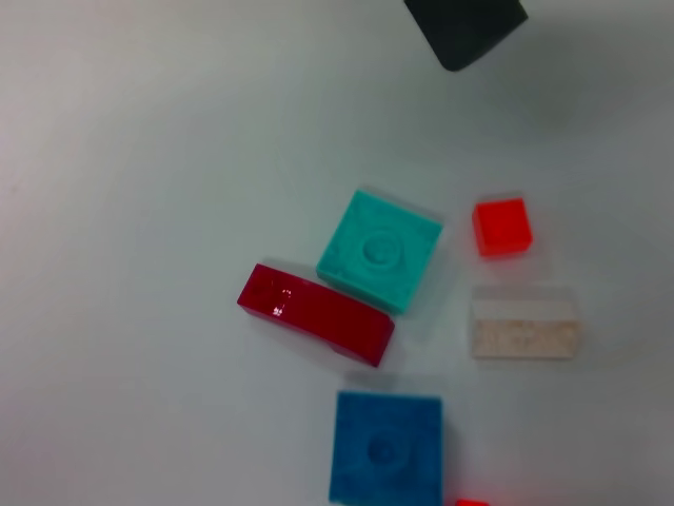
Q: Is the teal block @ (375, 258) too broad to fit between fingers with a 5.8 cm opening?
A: nope
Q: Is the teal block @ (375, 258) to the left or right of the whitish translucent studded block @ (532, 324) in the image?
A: left
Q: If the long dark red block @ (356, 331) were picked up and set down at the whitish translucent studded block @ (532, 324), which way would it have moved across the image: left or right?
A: right
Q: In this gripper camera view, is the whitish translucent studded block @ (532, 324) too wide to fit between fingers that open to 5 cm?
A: nope
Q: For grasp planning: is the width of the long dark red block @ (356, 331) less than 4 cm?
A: yep
